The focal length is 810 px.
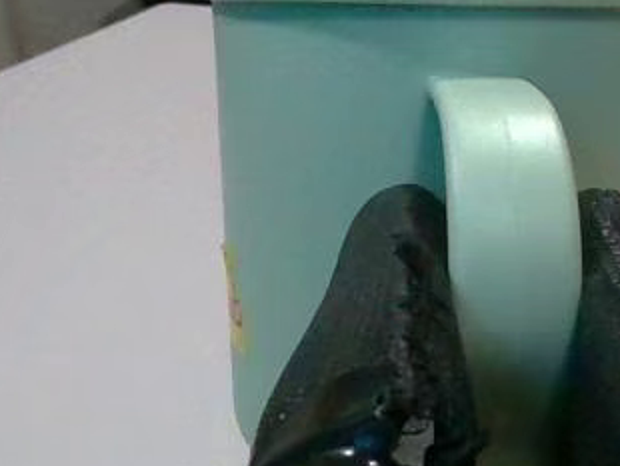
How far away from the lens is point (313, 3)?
106 mm

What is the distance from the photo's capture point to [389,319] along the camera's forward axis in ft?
0.216

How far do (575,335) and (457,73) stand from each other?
0.045 metres

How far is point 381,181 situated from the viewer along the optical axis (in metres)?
0.108

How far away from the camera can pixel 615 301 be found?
0.225 ft

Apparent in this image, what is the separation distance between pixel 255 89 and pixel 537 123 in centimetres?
5.0

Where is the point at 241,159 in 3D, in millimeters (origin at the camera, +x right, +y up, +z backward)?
(-10, 12, -128)

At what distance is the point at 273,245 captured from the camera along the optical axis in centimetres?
12.6

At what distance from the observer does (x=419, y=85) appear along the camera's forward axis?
105mm

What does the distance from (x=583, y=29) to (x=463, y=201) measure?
0.046 m

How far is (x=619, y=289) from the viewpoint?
69 millimetres

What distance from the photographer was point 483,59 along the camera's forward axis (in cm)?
10.5

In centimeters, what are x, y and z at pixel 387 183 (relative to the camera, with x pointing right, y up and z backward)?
(1.0, 0.7, -10.7)

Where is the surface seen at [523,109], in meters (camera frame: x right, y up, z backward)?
(0.022, 0.013, -0.082)

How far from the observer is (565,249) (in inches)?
2.85
